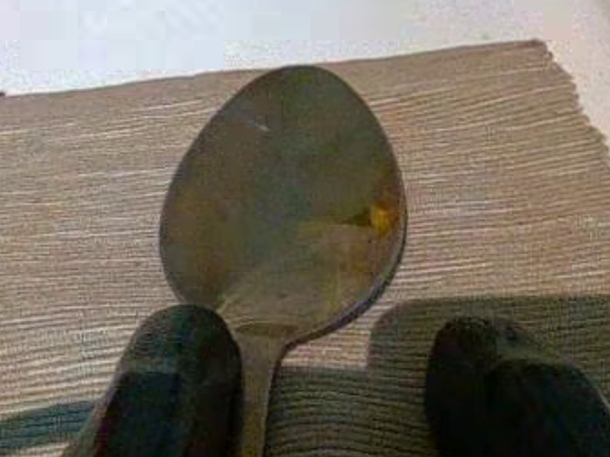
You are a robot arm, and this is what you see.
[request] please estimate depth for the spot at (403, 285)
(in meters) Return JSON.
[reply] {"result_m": 0.120}
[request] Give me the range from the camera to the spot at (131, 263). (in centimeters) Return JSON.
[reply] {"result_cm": 12.9}
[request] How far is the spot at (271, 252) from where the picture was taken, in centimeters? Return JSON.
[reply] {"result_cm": 12.9}
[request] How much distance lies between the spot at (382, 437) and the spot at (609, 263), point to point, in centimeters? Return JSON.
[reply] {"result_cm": 4.9}
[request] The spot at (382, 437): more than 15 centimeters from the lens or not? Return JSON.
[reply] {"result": false}
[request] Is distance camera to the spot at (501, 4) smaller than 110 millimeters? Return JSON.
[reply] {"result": false}
